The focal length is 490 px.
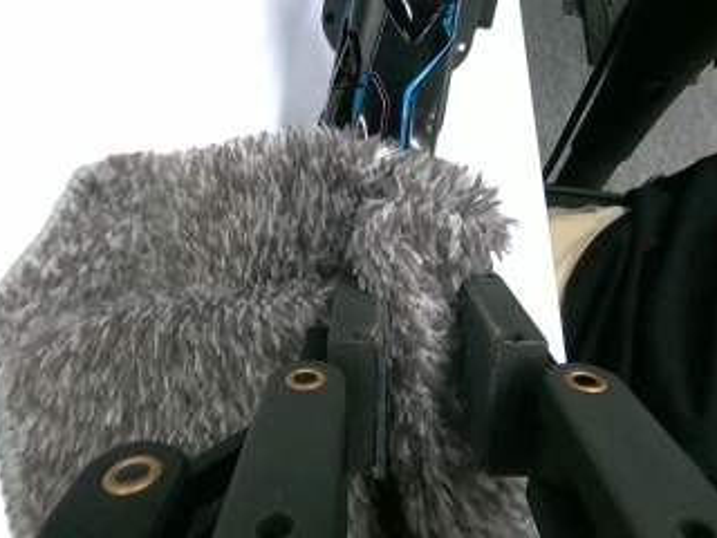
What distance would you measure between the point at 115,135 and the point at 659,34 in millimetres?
350

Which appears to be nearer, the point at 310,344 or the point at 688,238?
the point at 310,344

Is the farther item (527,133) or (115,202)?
(527,133)

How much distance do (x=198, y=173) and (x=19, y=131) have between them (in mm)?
118

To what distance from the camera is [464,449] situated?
0.083m

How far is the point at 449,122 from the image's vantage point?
0.728 ft

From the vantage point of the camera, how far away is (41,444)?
0.097m

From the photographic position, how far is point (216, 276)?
0.371ft

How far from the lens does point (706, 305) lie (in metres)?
0.261

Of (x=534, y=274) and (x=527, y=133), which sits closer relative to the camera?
(x=534, y=274)

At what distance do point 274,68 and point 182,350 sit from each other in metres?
0.160

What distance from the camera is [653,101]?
1.270 ft

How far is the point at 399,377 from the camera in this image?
84 millimetres

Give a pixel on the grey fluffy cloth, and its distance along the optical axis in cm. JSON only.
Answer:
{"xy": [189, 303], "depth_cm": 10.5}

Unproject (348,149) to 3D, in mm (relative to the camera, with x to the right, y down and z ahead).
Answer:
(-2, -27, 111)

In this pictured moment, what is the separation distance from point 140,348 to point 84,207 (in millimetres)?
42

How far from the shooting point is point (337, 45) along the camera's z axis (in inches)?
6.38

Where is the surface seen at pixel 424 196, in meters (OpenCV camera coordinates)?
(0.013, -0.015, 0.097)
